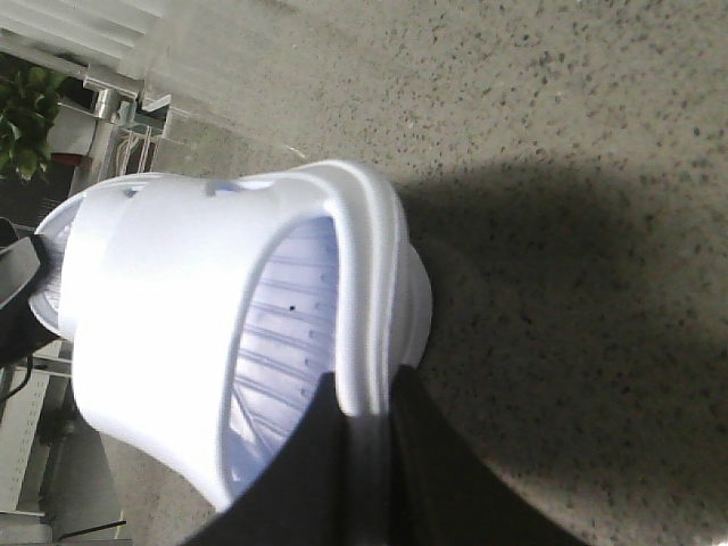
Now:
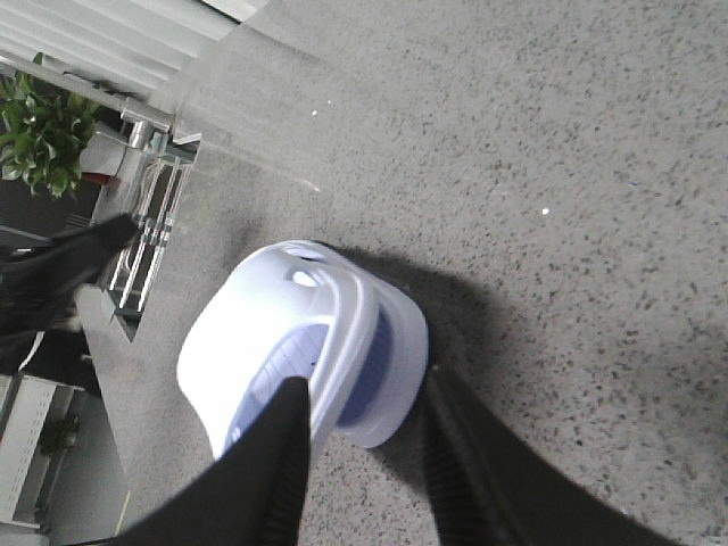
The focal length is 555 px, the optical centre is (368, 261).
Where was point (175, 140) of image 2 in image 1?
[144, 107]
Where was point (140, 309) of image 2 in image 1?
hidden
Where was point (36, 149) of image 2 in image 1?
[1, 131]
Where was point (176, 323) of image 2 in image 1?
hidden
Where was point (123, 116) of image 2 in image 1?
[86, 85]
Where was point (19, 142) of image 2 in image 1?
out of view
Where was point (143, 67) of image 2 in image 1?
[107, 33]
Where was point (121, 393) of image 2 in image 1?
hidden
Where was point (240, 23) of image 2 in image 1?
out of view
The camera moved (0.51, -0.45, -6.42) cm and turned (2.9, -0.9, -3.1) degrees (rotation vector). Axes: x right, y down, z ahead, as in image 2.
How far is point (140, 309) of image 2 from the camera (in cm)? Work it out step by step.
Match in image 1: hidden, so can't triangulate
Depth by eye ≈ 87.2 cm
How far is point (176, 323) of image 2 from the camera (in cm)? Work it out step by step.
Match in image 1: hidden, so can't triangulate
Depth by eye ≈ 68.1 cm
